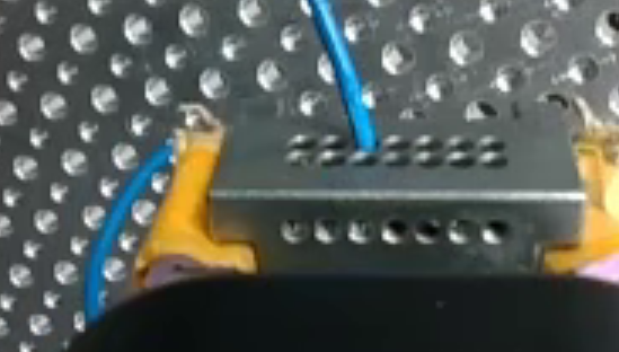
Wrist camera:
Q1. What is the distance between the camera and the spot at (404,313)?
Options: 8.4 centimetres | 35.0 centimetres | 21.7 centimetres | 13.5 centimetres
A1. 8.4 centimetres

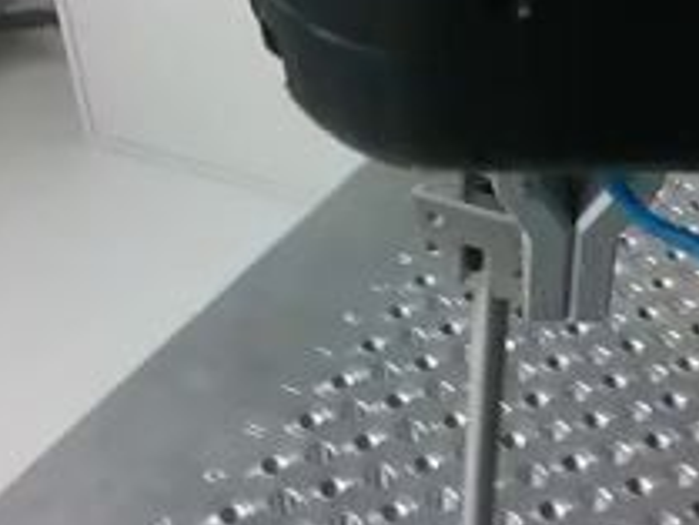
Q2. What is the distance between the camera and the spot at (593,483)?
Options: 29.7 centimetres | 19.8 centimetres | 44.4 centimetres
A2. 29.7 centimetres

